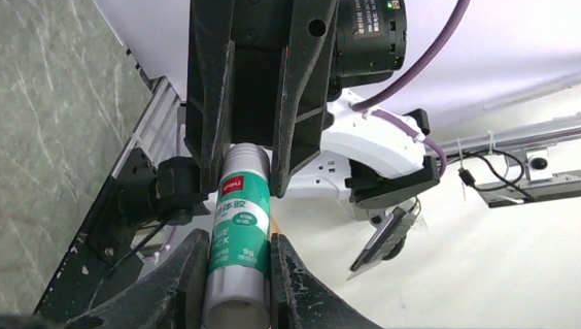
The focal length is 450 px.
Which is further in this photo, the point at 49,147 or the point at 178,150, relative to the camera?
the point at 178,150

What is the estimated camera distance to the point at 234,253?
12.3 centimetres

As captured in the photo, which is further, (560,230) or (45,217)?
(560,230)

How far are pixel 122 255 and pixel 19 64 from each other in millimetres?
285

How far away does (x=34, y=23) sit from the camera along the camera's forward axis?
0.56 meters

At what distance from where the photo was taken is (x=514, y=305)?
1684 mm

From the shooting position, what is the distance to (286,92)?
0.618 ft

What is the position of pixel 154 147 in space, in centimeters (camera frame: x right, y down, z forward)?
(-23.8, -2.8, 76.0)

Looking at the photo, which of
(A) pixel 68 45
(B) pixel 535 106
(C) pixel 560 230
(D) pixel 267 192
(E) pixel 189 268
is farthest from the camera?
(C) pixel 560 230

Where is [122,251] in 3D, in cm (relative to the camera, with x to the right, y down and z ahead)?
(-24.4, 12.5, 62.2)

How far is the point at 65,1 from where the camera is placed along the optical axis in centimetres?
63.0

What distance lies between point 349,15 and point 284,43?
0.305 feet

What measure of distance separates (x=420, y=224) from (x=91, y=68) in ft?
3.45

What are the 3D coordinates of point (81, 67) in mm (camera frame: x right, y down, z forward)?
(-304, -141, 634)

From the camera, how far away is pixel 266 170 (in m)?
0.17

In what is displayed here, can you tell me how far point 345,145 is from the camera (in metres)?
0.45

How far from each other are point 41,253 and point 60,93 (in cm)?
21.7

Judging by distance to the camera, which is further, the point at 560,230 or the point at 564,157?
the point at 560,230

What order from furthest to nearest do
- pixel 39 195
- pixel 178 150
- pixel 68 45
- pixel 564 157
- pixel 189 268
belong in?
pixel 564 157
pixel 178 150
pixel 68 45
pixel 39 195
pixel 189 268

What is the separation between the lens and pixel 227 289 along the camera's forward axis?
0.09 meters

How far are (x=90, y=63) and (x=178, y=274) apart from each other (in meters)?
0.64

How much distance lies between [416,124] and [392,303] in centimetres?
140.5

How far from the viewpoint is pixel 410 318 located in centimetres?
184.2
